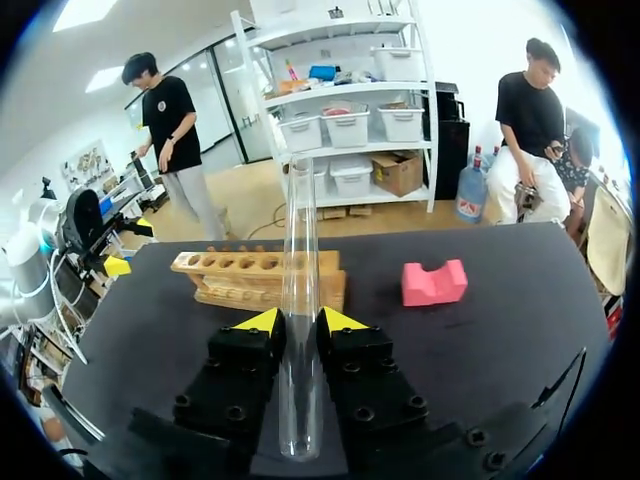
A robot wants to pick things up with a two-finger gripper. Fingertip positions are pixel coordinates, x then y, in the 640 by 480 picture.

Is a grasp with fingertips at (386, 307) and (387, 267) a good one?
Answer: No

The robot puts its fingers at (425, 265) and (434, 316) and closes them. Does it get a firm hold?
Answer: Yes

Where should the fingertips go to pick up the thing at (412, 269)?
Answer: [[428, 270], [435, 308]]

